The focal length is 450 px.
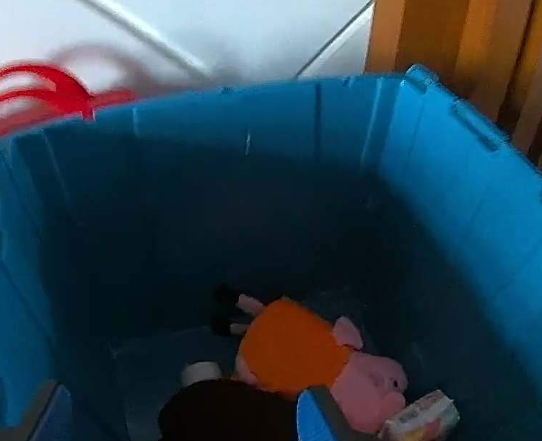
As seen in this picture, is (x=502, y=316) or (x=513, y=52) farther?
(x=513, y=52)

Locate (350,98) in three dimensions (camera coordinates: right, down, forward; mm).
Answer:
(79, -116, 412)

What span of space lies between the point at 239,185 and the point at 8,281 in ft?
0.81

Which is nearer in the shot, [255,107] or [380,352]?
[255,107]

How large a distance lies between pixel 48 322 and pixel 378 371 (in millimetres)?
328

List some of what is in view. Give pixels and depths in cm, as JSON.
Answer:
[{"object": "blue plastic crate", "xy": [181, 191], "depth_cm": 40.4}, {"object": "small printed box", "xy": [423, 424], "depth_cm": 37.7}, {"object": "orange dress", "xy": [315, 357], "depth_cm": 43.4}]

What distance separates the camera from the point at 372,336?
525 millimetres

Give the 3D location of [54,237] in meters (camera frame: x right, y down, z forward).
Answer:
(-0.183, 0.012, 0.347)

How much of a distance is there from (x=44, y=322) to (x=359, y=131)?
0.34 meters

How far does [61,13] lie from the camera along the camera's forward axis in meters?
0.42

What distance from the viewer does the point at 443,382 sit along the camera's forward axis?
0.42 metres

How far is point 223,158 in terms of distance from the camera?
1.307 feet

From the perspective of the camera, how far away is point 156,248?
1.425ft

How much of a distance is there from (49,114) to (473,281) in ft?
1.49

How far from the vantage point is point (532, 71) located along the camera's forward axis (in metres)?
0.57

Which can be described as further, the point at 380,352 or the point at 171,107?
the point at 380,352

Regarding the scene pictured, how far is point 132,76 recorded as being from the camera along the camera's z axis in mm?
509

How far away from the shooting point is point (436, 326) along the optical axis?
0.43m
